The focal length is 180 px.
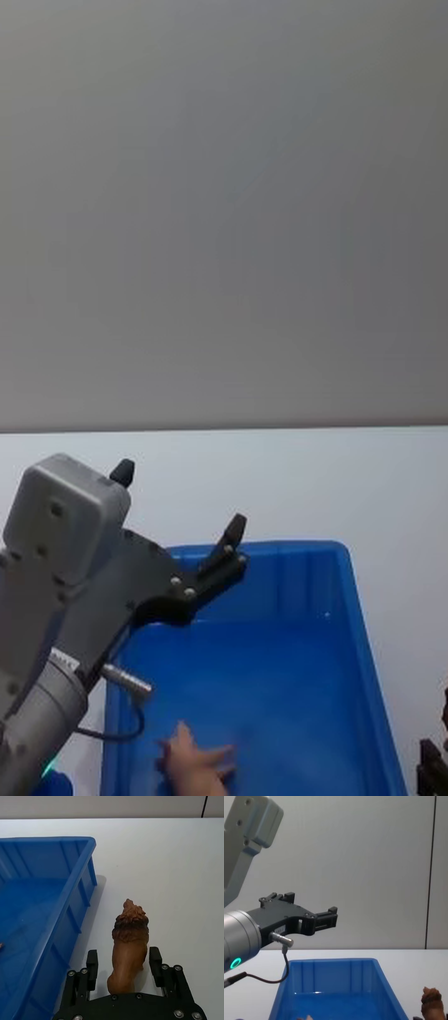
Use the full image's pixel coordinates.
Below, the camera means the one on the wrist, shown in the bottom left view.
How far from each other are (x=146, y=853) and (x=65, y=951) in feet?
0.809

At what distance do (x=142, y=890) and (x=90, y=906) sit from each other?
0.275ft

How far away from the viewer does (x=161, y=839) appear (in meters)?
0.383

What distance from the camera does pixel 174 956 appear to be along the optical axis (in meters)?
0.206

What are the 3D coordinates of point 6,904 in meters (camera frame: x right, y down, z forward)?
(-0.163, -0.006, 0.287)

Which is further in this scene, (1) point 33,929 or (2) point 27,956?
(1) point 33,929

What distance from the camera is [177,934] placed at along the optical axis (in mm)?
226

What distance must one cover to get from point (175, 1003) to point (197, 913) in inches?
6.74

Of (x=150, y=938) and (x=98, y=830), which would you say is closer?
(x=150, y=938)

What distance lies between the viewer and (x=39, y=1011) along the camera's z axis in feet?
0.492

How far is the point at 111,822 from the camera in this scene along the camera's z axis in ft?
1.514

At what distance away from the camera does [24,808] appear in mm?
520

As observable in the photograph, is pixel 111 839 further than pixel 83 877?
Yes

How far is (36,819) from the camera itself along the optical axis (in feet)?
1.761

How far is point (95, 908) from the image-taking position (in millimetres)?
269

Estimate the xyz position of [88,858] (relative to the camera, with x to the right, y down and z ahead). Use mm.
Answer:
(-29, -63, 233)

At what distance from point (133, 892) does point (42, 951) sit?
177mm

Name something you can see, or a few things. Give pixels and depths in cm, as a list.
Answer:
- blue box [70,922]: 20.6 cm
- reddish-brown doll [129,945]: 15.7 cm
